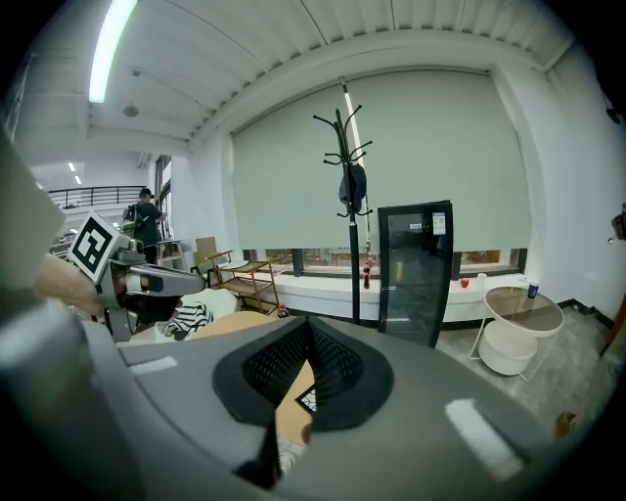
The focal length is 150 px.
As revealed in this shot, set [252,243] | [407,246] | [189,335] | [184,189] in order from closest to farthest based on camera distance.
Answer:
1. [407,246]
2. [189,335]
3. [252,243]
4. [184,189]

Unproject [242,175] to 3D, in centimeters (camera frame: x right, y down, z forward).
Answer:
(-89.8, -89.3, 175.7)

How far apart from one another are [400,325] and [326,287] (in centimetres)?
75.4

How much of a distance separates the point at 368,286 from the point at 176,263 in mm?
3216

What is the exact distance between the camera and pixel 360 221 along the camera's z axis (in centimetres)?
126.2

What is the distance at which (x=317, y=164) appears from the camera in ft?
4.354

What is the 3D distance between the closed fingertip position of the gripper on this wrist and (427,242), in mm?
760

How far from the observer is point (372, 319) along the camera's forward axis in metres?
1.168

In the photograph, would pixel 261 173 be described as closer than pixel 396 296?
No

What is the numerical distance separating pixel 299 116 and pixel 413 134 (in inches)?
44.52

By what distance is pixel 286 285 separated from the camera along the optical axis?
4.920 feet

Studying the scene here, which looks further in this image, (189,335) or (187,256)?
(187,256)

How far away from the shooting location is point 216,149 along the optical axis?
65.07 inches

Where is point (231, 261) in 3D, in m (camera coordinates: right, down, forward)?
(-0.845, 0.197, 1.471)

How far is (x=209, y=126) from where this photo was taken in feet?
5.125

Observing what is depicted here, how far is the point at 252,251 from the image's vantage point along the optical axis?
7.036 feet

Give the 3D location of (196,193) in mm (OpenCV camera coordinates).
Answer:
(-1879, -825, 2019)

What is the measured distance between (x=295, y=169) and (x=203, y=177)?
1547 millimetres

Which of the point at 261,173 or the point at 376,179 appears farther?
the point at 261,173

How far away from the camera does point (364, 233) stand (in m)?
1.266

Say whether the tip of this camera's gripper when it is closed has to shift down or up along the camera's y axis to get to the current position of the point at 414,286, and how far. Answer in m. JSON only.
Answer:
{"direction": "down", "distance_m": 0.167}

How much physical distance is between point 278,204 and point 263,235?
0.434 metres

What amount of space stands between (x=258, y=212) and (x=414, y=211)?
5.247 feet

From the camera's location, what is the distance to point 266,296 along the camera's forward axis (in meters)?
1.578

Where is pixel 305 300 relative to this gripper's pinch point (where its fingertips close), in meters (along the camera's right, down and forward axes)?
(-0.039, 0.524, 1.321)

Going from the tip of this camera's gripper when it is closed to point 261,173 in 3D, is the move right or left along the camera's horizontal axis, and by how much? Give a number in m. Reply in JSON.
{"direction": "left", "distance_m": 0.568}

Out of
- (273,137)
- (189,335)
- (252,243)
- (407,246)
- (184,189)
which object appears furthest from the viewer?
(184,189)
